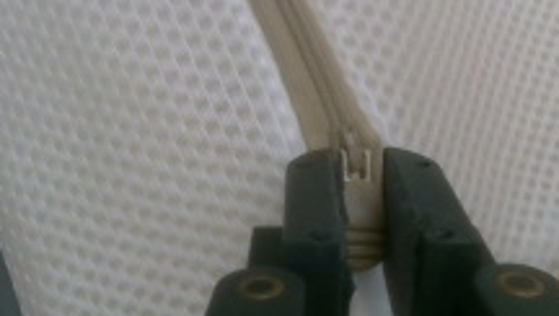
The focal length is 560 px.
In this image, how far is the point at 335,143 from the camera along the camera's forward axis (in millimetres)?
103

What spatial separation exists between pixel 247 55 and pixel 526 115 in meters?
0.083

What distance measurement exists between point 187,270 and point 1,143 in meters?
0.046

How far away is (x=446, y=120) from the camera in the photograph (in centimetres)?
13.6

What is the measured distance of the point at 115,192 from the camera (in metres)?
0.103

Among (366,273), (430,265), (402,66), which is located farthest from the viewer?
(402,66)

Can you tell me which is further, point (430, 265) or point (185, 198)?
point (185, 198)

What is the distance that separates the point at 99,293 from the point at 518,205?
0.095 m

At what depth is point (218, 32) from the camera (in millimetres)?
103

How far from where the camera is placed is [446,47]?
0.466 feet

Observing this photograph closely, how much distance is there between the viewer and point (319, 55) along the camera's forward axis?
113 millimetres

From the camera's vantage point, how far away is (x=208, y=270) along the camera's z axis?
9.9cm

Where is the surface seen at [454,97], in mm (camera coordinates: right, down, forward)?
(44, -15, 140)

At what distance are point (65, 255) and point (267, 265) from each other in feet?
0.152

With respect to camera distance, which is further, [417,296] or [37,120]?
[37,120]

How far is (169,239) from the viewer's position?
101 millimetres

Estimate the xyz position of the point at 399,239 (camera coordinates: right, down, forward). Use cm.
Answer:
(1.8, 1.2, 8.4)

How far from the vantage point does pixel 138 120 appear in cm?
10.4

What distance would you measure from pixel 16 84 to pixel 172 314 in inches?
2.13

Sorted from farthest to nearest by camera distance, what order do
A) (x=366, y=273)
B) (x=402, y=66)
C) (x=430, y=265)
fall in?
(x=402, y=66)
(x=366, y=273)
(x=430, y=265)

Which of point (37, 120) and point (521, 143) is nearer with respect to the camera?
point (37, 120)

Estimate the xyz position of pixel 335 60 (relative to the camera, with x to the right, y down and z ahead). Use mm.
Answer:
(12, -20, 116)
